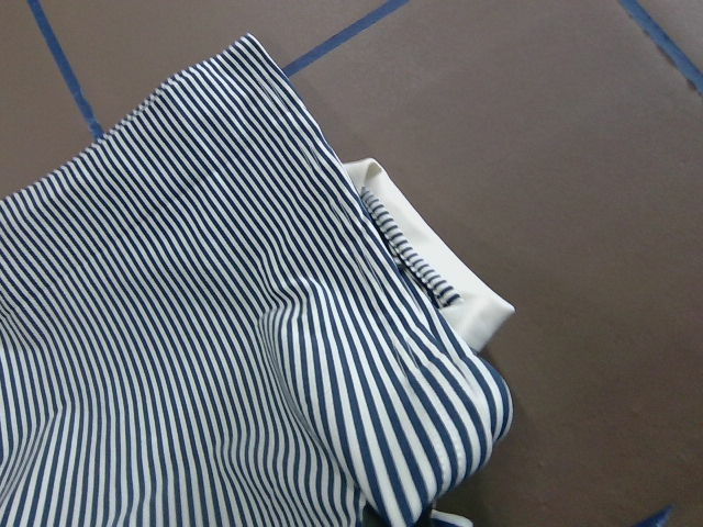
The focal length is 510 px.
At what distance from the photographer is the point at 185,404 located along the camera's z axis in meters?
0.327

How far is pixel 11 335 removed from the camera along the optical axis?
373mm

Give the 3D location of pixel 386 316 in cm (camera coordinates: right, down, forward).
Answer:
(2.1, 3.5, 32.6)

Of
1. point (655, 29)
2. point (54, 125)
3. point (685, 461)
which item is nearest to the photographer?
point (685, 461)

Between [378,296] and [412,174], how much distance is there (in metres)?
0.096

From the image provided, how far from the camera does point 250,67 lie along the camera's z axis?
15.86 inches

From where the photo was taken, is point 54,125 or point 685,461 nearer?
point 685,461

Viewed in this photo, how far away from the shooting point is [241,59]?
1.330ft

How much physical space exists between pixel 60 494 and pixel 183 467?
0.298 ft

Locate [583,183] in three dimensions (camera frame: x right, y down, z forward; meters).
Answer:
(0.157, -0.053, 0.346)

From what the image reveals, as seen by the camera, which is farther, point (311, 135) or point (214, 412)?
point (311, 135)

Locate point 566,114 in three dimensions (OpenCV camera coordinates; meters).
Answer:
(0.150, -0.104, 0.358)

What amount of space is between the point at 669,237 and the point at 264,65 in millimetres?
317

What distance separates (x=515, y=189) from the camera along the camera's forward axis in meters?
0.354

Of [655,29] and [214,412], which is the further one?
[655,29]

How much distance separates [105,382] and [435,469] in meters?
0.226

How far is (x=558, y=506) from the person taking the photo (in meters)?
0.310

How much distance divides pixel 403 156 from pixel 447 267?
0.294ft

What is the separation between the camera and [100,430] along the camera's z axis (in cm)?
32.9

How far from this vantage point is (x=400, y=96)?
1.254ft

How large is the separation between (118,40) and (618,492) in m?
0.508

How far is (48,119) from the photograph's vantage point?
431 millimetres

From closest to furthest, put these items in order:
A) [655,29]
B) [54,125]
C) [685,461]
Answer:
[685,461] → [655,29] → [54,125]
